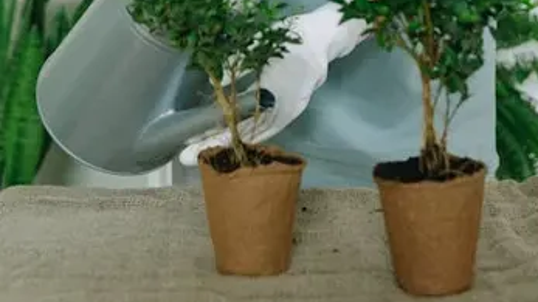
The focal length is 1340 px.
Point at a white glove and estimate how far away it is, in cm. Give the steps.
Position in the image: (292, 78)
Opposite edges: (196, 164), (348, 20)
Span in pixels = sqrt((348 - 196)**2 + (164 - 20)**2) = 209 px
True span ~ 19.8 cm
Distance from the camera = focal length * true span / span in pixels = 1340 * 19.8 / 209 = 126.9 cm
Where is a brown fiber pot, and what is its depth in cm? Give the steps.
Position in the image: (251, 216)
Opposite edges: (248, 274), (265, 149)
Span in pixels = sqrt((265 - 248)**2 + (274 - 149)**2) = 126 px
True span ~ 10.2 cm
Distance from the camera = focal length * true span / span in pixels = 1340 * 10.2 / 126 = 108.5 cm
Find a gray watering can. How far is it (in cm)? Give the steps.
Position in the image: (127, 93)
Opposite edges: (37, 78), (270, 109)
Span in pixels = sqrt((270 - 37)**2 + (109 - 78)**2) = 235 px
True span ~ 20.6 cm
Distance from the camera = focal length * true span / span in pixels = 1340 * 20.6 / 235 = 117.5 cm
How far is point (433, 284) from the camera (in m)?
1.029
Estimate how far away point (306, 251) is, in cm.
113.5
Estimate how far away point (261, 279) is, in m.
1.072
